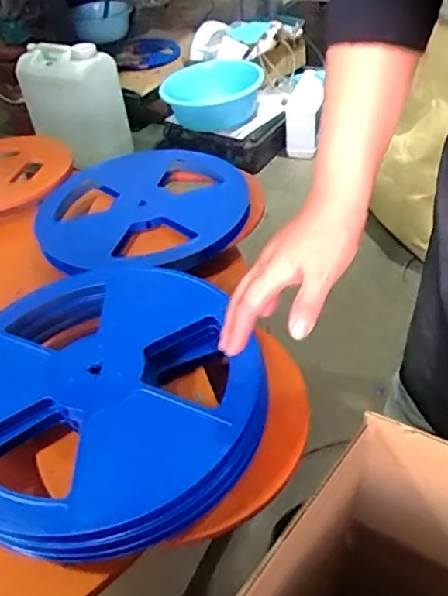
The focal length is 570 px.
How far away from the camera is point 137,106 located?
2034 millimetres

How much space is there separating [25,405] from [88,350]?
82 millimetres

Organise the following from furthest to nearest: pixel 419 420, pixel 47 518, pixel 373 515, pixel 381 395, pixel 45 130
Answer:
pixel 45 130
pixel 381 395
pixel 419 420
pixel 373 515
pixel 47 518

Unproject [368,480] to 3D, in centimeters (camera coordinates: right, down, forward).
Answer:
(15.6, 19.5, 63.0)

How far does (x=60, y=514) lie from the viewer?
18.52 inches

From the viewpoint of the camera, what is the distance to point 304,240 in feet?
1.406

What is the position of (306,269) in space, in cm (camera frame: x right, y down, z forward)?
(6.3, -2.2, 43.1)

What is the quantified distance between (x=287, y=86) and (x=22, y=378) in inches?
68.44

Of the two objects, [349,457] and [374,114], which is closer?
[374,114]

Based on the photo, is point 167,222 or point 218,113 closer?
point 167,222

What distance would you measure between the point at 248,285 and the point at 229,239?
1.098 feet

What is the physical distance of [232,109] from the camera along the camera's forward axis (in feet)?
6.032

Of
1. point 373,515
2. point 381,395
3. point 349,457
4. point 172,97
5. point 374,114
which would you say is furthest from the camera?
point 172,97

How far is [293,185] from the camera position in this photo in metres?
2.039

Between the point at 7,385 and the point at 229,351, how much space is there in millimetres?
239

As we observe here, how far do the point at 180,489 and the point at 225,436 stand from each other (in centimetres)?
5.8

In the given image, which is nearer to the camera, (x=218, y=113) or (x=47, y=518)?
(x=47, y=518)

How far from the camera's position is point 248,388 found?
1.778ft

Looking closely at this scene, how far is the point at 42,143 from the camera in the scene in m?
1.498

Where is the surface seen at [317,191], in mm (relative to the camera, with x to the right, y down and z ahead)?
(74, -84, 441)

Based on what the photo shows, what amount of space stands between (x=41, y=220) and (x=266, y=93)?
4.083 feet

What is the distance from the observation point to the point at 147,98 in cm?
207.2

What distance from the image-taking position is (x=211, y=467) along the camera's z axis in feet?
1.626
